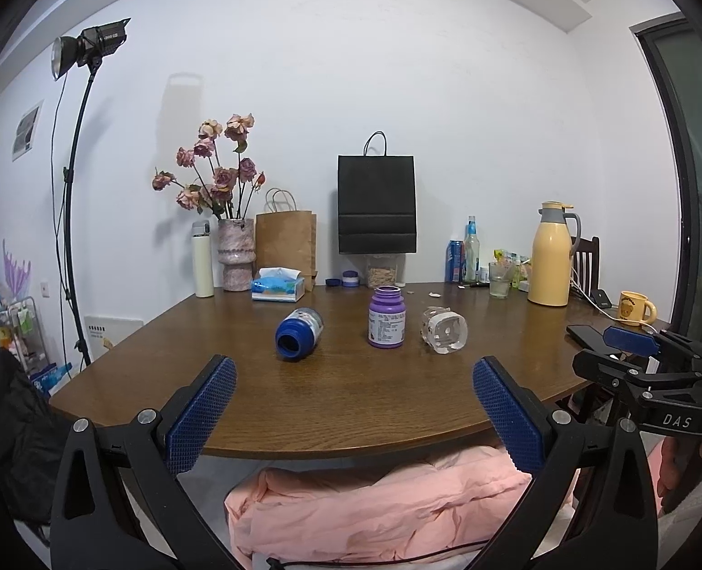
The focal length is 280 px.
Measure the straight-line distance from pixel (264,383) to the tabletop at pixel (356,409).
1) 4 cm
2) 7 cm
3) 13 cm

3)

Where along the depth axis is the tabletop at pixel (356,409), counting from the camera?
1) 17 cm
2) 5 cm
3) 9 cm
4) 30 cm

4)

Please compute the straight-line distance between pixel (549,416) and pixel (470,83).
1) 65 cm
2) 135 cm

2)

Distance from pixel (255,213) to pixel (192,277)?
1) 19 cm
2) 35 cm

2)

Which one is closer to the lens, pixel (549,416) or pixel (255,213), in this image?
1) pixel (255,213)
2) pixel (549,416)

2)

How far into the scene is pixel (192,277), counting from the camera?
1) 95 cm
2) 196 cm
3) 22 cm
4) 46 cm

1)

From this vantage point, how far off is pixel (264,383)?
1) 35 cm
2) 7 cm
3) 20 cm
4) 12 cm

1)

